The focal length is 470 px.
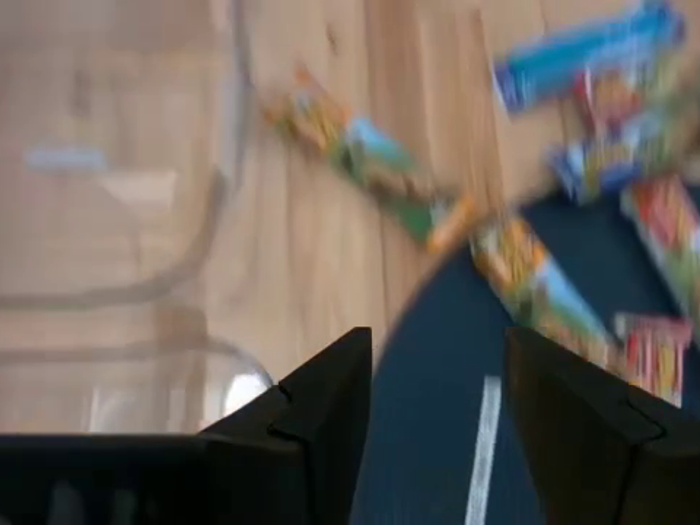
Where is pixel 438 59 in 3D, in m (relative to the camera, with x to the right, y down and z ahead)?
(0.059, -0.135, 0.308)

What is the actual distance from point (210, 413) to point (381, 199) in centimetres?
15.0

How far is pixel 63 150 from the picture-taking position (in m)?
0.294

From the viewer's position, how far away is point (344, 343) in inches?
3.75

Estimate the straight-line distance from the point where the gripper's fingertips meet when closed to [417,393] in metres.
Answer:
0.151

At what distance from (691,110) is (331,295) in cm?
25.7

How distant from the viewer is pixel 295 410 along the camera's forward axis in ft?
0.221

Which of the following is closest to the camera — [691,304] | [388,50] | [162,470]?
[162,470]

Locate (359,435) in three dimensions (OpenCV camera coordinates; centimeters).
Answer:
(0.2, 3.2, 8.8)

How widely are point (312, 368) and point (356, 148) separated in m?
0.212

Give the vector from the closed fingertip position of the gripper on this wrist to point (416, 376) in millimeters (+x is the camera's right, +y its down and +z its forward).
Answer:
(15, 42, 145)

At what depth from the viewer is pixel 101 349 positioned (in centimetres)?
26.3

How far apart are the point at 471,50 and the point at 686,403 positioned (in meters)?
0.254

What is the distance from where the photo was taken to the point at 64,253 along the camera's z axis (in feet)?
0.910

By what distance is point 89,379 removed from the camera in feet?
0.849

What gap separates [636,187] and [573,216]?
1.59 inches

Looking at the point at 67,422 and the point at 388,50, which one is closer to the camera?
the point at 67,422

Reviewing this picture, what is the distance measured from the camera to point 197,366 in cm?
25.9

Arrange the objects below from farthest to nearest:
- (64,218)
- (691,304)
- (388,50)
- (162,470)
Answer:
(388,50)
(64,218)
(691,304)
(162,470)

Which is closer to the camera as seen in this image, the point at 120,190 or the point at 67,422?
the point at 67,422

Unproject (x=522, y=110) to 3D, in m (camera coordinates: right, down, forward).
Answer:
(0.112, -0.099, 0.297)

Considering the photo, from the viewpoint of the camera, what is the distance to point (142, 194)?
28.6 cm

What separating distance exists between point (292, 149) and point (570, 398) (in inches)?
9.85

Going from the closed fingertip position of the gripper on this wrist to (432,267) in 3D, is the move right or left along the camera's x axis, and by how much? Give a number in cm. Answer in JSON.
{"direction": "right", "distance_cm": 2.7}

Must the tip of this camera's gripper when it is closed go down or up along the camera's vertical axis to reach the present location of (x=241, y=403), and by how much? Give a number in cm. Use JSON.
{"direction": "down", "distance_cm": 5.4}

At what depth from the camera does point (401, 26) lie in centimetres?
31.5
